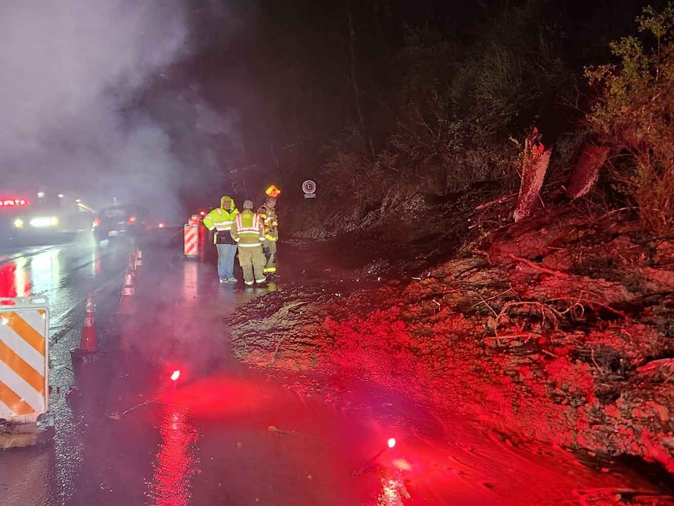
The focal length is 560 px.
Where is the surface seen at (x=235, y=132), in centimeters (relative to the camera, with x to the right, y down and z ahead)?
(-629, -748, 3483)

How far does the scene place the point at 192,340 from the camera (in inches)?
318

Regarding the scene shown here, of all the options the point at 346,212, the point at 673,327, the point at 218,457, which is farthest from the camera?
the point at 346,212

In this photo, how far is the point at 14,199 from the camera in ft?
92.4

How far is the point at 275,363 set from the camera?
7179 mm

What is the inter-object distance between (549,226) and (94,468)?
20.9 ft

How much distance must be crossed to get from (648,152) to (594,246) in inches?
51.0

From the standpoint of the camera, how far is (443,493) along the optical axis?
4.08 metres

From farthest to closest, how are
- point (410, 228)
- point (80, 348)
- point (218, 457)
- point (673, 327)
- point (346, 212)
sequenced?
1. point (346, 212)
2. point (410, 228)
3. point (80, 348)
4. point (673, 327)
5. point (218, 457)

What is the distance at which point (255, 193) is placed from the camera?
3081 centimetres

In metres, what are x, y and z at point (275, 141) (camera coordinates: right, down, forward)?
(-3.27, -5.94, 30.03)

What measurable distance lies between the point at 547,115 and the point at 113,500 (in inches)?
408

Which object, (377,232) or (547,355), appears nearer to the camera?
(547,355)

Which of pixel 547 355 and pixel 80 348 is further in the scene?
pixel 80 348

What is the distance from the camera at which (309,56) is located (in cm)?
2426

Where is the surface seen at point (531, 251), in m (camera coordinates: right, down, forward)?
(2.69, -0.02, 7.67)

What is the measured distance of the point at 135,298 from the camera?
35.6ft

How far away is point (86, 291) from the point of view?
12.1 meters

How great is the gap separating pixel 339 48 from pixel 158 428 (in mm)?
20139

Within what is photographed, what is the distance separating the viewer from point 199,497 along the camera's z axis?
4.05 metres

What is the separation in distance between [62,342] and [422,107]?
39.4ft

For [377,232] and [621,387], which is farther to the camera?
[377,232]

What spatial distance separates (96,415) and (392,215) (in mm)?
9904
